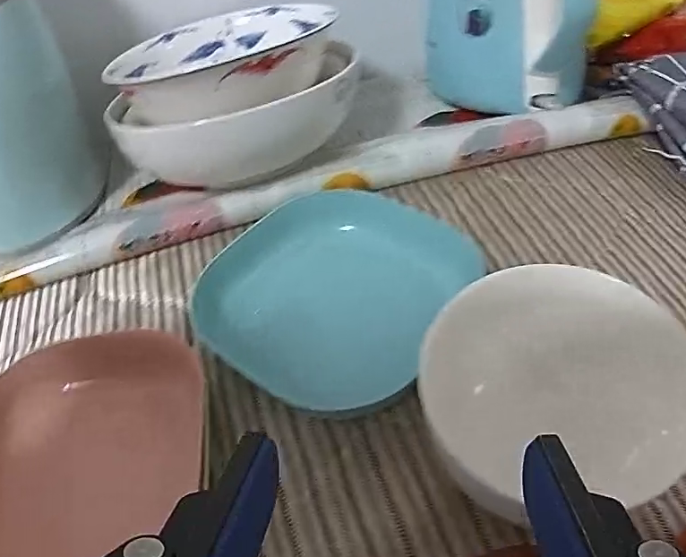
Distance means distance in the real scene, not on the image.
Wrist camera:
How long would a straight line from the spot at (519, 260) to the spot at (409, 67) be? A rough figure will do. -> 12 inches
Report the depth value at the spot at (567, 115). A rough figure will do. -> 16 inches
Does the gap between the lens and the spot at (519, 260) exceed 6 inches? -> yes
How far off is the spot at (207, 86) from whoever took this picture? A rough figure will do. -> 13 inches
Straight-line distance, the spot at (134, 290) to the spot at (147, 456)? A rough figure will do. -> 5 inches
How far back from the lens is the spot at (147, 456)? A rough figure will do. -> 10 inches
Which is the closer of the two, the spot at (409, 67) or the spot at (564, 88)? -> the spot at (564, 88)
